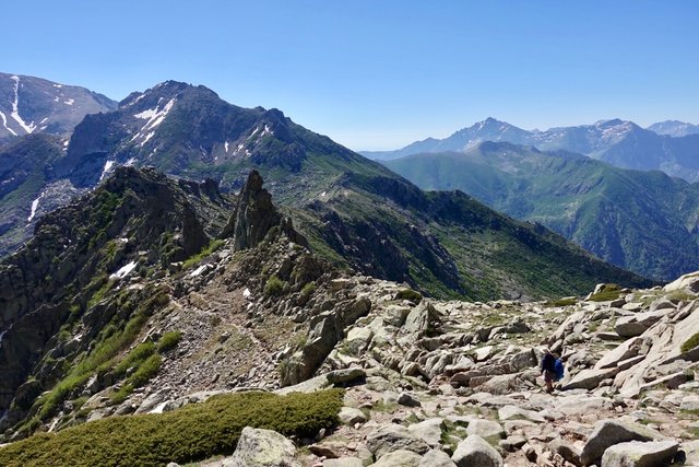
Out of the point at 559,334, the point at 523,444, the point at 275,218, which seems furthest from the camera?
the point at 275,218

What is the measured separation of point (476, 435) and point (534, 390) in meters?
9.42

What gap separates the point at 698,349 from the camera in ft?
66.9

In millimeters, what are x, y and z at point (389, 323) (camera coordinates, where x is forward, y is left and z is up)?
(36312, -2853, -6409)

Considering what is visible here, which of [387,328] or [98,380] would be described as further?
[98,380]

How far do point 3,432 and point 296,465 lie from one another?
223 feet

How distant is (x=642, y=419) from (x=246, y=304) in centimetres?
4311

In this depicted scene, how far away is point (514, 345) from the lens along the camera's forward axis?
2944 centimetres

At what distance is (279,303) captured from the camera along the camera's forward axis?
49.0 metres

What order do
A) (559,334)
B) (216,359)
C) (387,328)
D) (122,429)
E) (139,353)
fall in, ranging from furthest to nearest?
1. (139,353)
2. (216,359)
3. (387,328)
4. (559,334)
5. (122,429)

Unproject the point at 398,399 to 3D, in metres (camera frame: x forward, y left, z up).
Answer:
(20.09, -1.92, -6.57)

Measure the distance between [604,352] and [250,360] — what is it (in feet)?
84.4

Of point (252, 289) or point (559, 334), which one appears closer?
point (559, 334)

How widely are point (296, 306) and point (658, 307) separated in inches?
1135

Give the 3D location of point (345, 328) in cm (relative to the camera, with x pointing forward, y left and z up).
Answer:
(3756, 28, -703)

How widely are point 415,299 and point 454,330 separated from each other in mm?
7665

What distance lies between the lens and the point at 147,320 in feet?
201

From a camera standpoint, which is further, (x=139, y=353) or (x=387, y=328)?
(x=139, y=353)

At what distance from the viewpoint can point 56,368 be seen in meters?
71.7

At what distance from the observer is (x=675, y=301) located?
29672mm

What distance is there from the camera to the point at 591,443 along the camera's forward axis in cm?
1350

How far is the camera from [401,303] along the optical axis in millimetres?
40000

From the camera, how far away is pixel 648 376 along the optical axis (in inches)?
791
